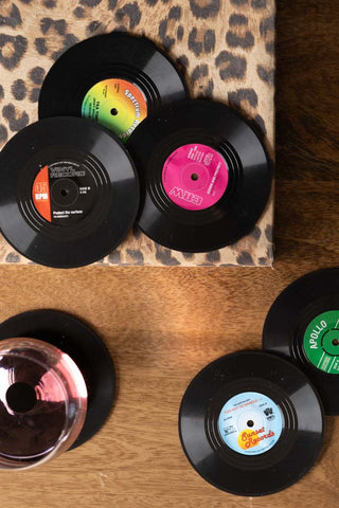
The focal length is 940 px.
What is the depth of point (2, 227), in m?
0.628
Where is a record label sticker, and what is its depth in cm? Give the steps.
Position in the image: (250, 423)
Edges: (218, 422), (282, 424)
Apparent span = sqrt((282 - 218)^2 + (424 - 422)^2) = 64 px
True span ≈ 4.5 cm
Depth = focal length * true span / apparent span = 940 * 4.5 / 64 = 66.1 cm
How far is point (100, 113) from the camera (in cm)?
63.1
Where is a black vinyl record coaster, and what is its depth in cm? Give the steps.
Position in the image: (199, 176)
Edges: (190, 101), (209, 250)
Apparent span = sqrt((209 - 190)^2 + (250 - 101)^2) = 150 px
True span ≈ 10.0 cm
Depth = focal length * true span / apparent span = 940 * 10.0 / 150 = 62.7 cm
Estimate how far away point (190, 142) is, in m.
0.625
